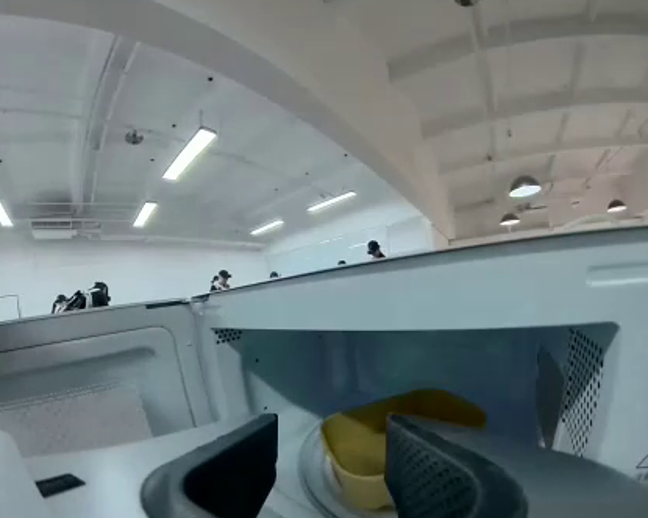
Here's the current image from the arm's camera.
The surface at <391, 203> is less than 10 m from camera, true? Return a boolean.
true
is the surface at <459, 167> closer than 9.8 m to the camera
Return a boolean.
true
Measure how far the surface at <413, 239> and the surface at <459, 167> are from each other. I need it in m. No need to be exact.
2.0 m or so.
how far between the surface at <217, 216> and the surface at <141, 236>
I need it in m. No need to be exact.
It comes to 2.2 m.
